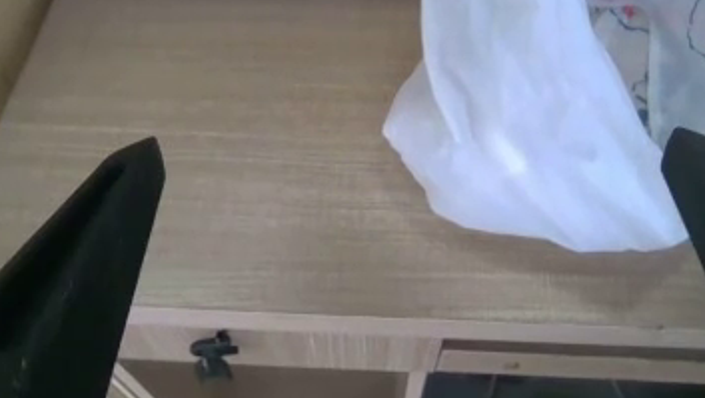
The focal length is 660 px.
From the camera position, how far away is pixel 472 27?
380 mm

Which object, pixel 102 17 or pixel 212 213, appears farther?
pixel 102 17

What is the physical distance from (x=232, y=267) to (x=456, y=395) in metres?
0.746

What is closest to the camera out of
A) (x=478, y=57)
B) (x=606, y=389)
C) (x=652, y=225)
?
(x=652, y=225)

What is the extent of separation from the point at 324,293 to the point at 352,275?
0.065ft

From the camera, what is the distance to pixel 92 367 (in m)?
0.097

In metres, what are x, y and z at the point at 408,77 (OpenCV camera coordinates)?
(0.039, -0.087, 0.477)

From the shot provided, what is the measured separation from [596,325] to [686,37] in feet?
0.747

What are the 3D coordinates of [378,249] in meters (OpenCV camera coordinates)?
(0.015, 0.030, 0.402)

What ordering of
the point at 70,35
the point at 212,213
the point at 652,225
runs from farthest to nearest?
the point at 70,35, the point at 212,213, the point at 652,225

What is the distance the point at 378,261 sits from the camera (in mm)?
397

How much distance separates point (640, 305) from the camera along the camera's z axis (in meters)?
0.384

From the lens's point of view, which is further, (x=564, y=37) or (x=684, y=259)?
(x=684, y=259)

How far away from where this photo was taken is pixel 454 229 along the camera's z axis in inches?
16.12

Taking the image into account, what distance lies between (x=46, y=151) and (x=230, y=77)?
133 millimetres

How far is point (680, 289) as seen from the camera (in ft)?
1.275

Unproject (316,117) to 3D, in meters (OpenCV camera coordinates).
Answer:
(-0.025, -0.056, 0.456)

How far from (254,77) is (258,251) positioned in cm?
14.1

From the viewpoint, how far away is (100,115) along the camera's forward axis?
45.6 centimetres

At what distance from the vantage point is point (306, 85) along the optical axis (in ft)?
1.550

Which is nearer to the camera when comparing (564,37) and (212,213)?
(564,37)

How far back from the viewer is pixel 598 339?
1.272 ft

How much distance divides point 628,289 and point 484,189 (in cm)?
10.4
